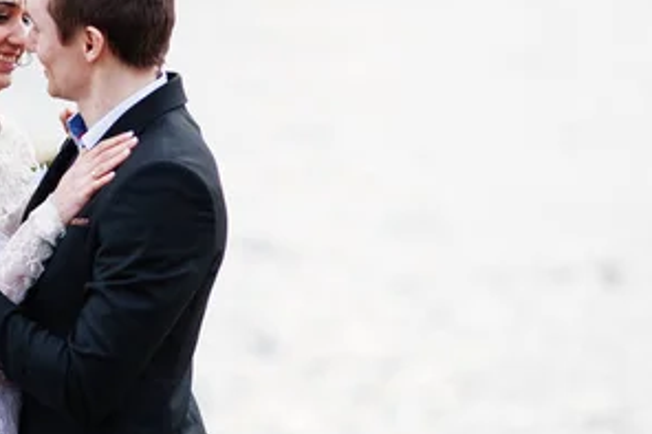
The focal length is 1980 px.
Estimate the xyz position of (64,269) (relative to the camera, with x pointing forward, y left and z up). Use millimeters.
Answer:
(3511, 466, -94)

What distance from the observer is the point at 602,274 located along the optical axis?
12939 mm

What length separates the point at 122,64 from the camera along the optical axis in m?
3.52

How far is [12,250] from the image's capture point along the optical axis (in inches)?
140

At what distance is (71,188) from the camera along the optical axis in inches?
138

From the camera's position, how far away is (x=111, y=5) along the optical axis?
343cm

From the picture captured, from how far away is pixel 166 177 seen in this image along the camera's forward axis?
11.2 ft

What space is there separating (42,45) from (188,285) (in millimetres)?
501

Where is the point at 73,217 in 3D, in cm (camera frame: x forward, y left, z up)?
(348, 45, 0)

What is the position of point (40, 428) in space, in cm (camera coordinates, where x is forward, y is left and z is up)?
(361, 52, -39)

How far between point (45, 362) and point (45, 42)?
57cm

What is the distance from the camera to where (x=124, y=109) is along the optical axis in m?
3.54

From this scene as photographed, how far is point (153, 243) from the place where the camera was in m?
3.40

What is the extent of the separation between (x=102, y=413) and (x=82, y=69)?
2.01ft

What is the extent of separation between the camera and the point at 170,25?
355 centimetres
